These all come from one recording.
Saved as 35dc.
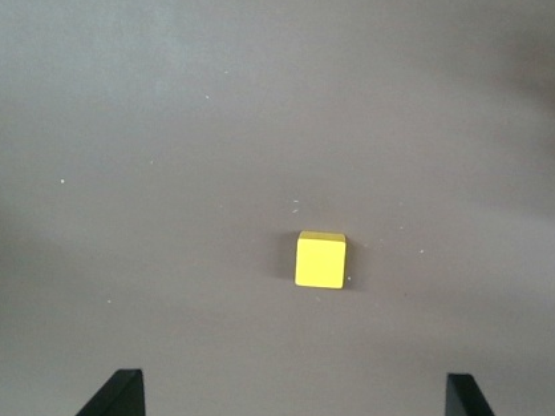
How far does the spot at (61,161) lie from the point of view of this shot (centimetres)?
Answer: 60.9 cm
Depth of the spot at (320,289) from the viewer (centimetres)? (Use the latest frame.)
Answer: 58.8 cm
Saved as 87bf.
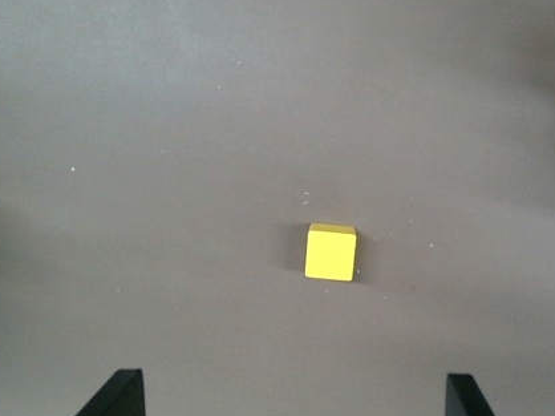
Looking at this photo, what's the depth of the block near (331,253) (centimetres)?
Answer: 53.2 cm
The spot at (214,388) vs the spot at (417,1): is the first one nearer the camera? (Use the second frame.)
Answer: no
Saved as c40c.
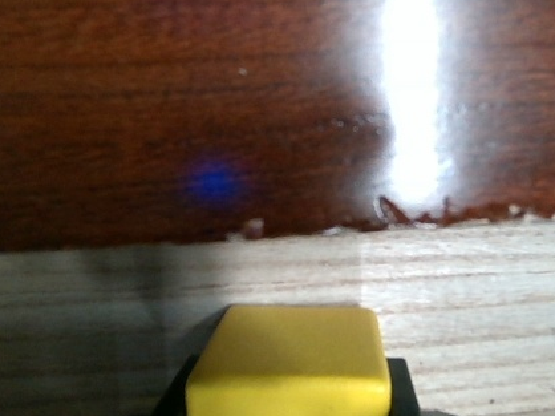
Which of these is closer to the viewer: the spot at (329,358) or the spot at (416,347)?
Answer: the spot at (329,358)
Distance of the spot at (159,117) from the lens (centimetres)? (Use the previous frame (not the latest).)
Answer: 58.8 cm
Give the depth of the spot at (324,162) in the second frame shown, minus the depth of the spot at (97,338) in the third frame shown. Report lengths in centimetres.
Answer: 40.0 cm
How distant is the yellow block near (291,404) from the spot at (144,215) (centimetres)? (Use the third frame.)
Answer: 6.5 cm
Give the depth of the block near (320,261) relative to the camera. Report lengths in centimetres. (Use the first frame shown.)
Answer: 53.3 cm
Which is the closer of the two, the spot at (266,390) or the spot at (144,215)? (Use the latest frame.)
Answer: the spot at (144,215)
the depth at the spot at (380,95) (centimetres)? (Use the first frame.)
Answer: 55.0 cm
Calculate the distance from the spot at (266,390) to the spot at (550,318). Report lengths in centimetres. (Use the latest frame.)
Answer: 11.5 cm
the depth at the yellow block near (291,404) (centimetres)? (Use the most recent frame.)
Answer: 12.2 cm
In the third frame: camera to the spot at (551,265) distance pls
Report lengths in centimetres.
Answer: 17.4 cm
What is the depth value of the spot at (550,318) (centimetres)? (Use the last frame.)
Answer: 17.7 cm
